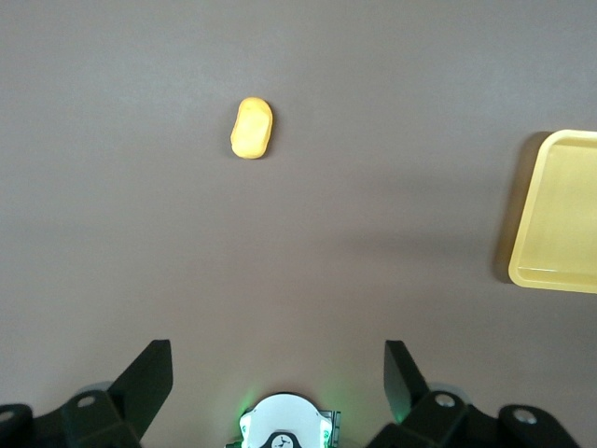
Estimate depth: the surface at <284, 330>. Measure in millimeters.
Approx. 683 mm

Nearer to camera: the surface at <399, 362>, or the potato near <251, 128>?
The surface at <399, 362>

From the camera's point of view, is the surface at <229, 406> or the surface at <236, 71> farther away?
The surface at <229, 406>

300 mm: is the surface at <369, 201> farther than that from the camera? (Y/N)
Y

